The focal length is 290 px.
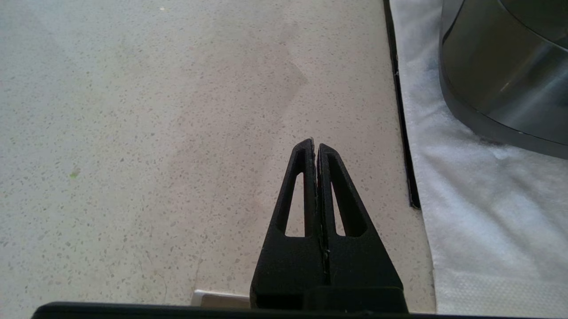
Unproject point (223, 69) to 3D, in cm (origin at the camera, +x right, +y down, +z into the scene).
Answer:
(-8.5, -13.1, 40.4)

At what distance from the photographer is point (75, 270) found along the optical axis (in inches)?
10.57

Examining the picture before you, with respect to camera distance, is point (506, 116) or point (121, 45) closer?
point (506, 116)

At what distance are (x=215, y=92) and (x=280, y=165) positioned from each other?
0.139 meters

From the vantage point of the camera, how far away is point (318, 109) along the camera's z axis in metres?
0.374

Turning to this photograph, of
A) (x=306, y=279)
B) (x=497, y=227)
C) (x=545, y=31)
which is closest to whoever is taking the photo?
(x=306, y=279)

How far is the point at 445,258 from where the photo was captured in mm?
284

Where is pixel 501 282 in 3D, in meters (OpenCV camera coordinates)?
(0.206, 0.114, 0.272)

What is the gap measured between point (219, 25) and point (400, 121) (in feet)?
1.021

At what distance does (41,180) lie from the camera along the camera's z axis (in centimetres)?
31.2

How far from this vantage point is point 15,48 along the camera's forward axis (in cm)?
41.3

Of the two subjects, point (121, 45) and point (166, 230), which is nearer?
point (166, 230)

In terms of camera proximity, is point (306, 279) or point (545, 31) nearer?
point (306, 279)

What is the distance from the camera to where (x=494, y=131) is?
11.82 inches

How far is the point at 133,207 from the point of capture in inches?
11.78

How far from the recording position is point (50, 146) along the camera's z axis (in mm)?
333

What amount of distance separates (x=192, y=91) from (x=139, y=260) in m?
0.215

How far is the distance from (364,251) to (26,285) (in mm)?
325

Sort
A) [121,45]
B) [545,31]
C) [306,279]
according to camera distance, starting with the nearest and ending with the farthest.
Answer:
[306,279] → [545,31] → [121,45]

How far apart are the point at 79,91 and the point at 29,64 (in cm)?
9.8

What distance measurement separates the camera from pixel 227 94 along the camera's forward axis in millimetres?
381

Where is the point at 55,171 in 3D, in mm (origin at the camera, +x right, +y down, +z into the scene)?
(-253, 10, 317)

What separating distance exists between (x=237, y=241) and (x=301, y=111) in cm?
18.0
